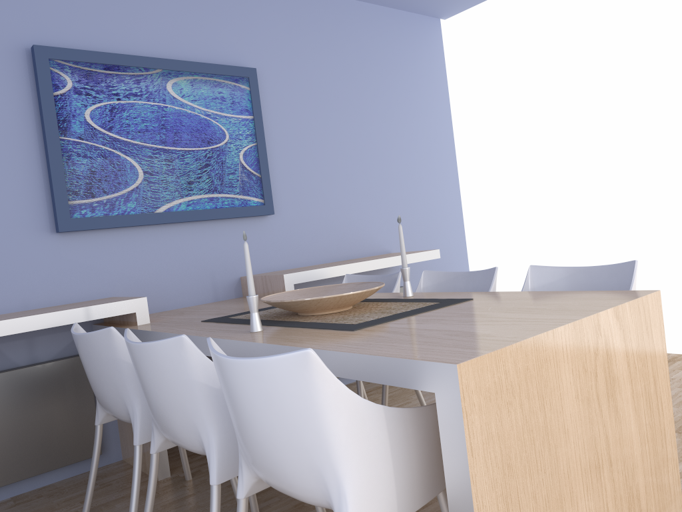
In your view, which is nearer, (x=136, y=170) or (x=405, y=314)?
(x=405, y=314)

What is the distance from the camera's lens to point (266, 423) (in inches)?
50.1

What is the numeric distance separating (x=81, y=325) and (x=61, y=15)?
1.56 m

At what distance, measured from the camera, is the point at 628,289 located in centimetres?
215

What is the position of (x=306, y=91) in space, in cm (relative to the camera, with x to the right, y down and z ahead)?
(-23, -110, 395)

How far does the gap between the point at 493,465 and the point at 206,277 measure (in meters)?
2.44

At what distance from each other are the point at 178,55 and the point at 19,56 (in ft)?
2.75

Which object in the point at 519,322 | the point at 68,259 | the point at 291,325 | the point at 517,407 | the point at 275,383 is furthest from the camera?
the point at 68,259

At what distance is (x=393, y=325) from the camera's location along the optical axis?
1.79 metres

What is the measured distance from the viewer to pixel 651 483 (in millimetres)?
1728

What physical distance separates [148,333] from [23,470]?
0.96 m

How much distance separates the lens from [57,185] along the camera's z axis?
9.38 feet

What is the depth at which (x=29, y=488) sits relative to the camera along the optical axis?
2772 mm

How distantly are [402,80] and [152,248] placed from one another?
2.41 meters

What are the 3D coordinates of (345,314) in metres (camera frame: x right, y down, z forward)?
(0.02, 0.21, 2.18)

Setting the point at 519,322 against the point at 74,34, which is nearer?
the point at 519,322

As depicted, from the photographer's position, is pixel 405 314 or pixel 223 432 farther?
pixel 405 314

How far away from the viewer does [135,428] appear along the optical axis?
2086mm

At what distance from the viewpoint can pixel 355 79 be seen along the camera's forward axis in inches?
167

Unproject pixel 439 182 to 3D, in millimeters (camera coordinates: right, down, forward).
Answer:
(794, -595, 4773)

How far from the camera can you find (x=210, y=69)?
342cm

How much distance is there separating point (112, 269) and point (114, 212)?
0.98 ft

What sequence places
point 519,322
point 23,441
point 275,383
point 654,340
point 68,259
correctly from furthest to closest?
1. point 68,259
2. point 23,441
3. point 654,340
4. point 519,322
5. point 275,383
